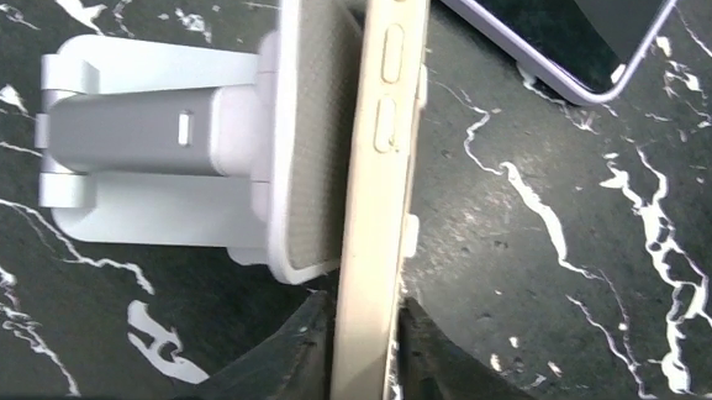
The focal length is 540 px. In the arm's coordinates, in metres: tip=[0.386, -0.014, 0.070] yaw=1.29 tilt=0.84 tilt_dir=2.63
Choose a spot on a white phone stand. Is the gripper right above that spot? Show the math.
White phone stand: at (172, 124)
Spot straight below the gripper: (363, 304)
Error right in the picture: about -0.050 m
Error up in the picture: about 0.047 m
Picture right, in the arm's axes = (cos(yaw), sin(yaw)) = (cos(1.29), sin(1.29)) = (0.277, 0.961)
Picture up, in the arm's axes = (-sin(yaw), cos(yaw)) = (-0.961, 0.277)
Move = error right * picture right + error up * picture up = -0.050 * (0.277, 0.961) + 0.047 * (-0.961, 0.277) = (-0.059, -0.035) m
Target = tip + move = (0.386, -0.014) + (-0.059, -0.035) = (0.327, -0.049) m
Distance to move = sqrt((-0.059)^2 + (-0.035)^2) = 0.069 m
Lined up (within 0.02 m)? 0.069 >= 0.02, so no
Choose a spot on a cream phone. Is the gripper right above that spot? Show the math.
Cream phone: at (379, 224)
Spot straight below the gripper: (363, 304)
Error right in the picture: about -0.006 m (measured parallel to the ground, though from here the point appears right of the landing spot)
Error up in the picture: about 0.024 m
Picture right, in the arm's axes = (cos(yaw), sin(yaw)) = (cos(1.29), sin(1.29)) = (0.277, 0.961)
Picture up, in the arm's axes = (-sin(yaw), cos(yaw)) = (-0.961, 0.277)
Move = error right * picture right + error up * picture up = -0.006 * (0.277, 0.961) + 0.024 * (-0.961, 0.277) = (-0.025, 0.001) m
Target = tip + move = (0.386, -0.014) + (-0.025, 0.001) = (0.361, -0.013) m
Distance to move = sqrt((-0.025)^2 + 0.001^2) = 0.025 m
Lined up (within 0.02 m)? 0.025 >= 0.02, so no
